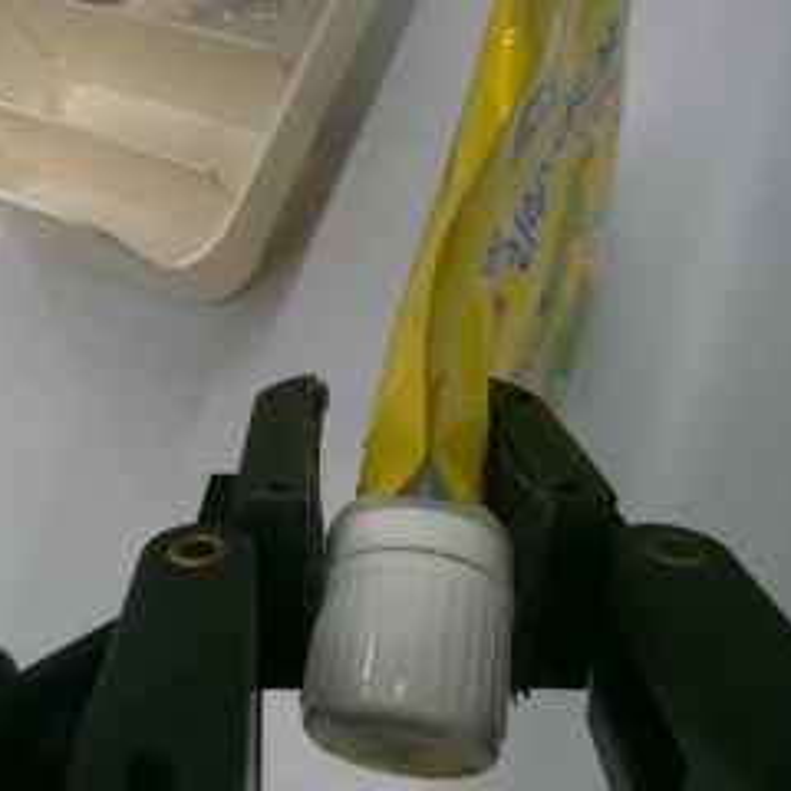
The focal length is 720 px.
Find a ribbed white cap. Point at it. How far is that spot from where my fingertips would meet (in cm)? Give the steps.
Where the fingertips would meet: at (382, 436), depth ≈ 11.2 cm
Ribbed white cap: at (407, 687), depth ≈ 6.9 cm
Ahead = object depth - fingertip depth = 6.9 - 11.2 = -4.3 cm
Right of the fingertips ≈ -0.2 cm
Down from the fingertips ≈ 2.2 cm
Total distance = √(ahead² + right² + down²) = √((-4.3)² + (-0.2)² + 2.2²) = 4.8 cm
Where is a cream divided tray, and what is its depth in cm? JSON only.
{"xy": [90, 84], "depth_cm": 32.6}
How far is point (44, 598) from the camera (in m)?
0.277
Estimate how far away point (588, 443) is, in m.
0.248
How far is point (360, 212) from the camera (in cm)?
28.8
